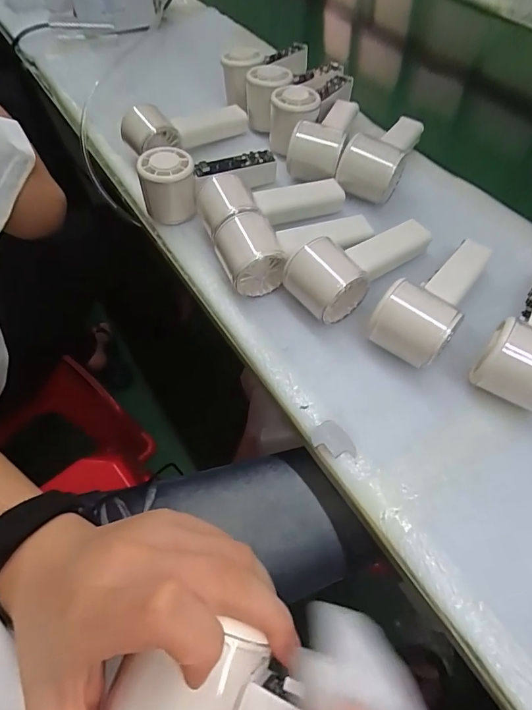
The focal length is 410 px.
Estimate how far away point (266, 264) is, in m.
0.357
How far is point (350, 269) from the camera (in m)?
0.346
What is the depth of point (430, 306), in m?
0.322
